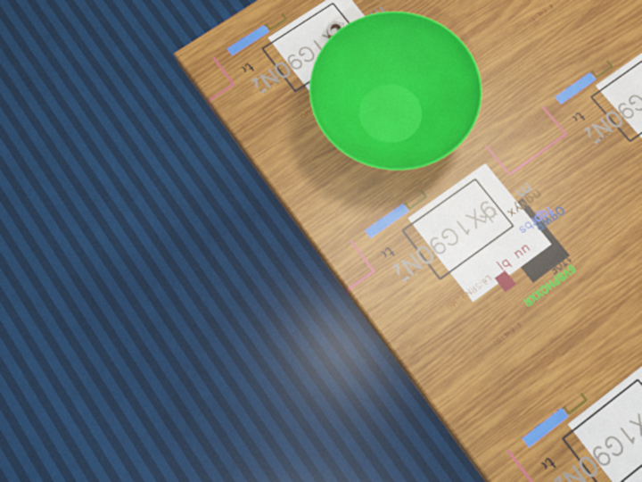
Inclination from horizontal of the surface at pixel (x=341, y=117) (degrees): 45
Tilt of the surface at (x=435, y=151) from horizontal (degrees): 53
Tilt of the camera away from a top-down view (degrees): 14
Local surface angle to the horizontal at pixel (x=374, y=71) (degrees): 42
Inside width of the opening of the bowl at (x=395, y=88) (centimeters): 17.8
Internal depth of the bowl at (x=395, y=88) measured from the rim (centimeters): 6.3
